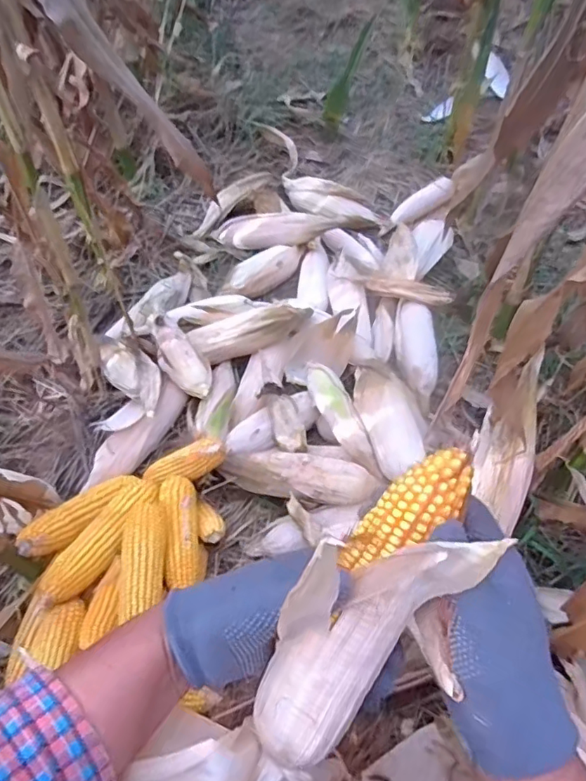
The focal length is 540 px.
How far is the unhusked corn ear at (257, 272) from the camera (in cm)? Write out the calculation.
Opposite edges: (220, 292), (303, 247)
True size ~ 19.5 cm
Apparent size = sqrt((303 - 220)**2 + (292 - 247)**2) = 94 px
Distance from the camera = focal length * true size / apparent size = 540 * 19.5 / 94 = 112.0 cm
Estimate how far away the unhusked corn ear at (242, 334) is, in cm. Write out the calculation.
Opposite edges: (197, 351), (311, 310)
True size ~ 22.1 cm
Apparent size = sqrt((311 - 197)**2 + (351 - 310)**2) = 121 px
Distance from the camera = focal length * true size / apparent size = 540 * 22.1 / 121 = 98.6 cm
